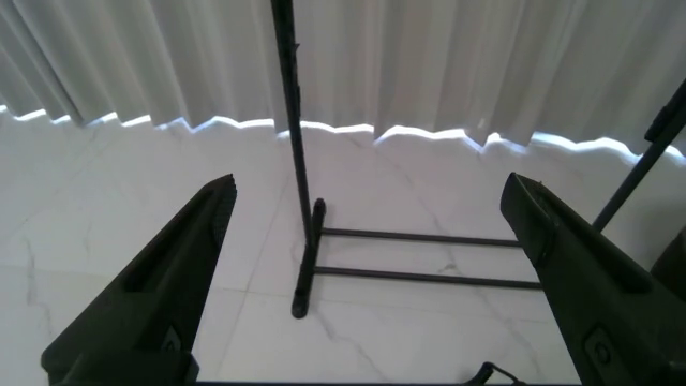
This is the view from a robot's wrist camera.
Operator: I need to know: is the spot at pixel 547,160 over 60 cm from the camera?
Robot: Yes.
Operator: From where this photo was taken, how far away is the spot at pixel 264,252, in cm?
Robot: ~103.9 cm.
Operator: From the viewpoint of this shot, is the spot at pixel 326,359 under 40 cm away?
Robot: No.
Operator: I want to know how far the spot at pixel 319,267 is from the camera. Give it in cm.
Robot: ~98.7 cm.
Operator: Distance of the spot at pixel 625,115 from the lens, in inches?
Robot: ~51.7 in.
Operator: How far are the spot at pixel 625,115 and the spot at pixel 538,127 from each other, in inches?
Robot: ~12.0 in.
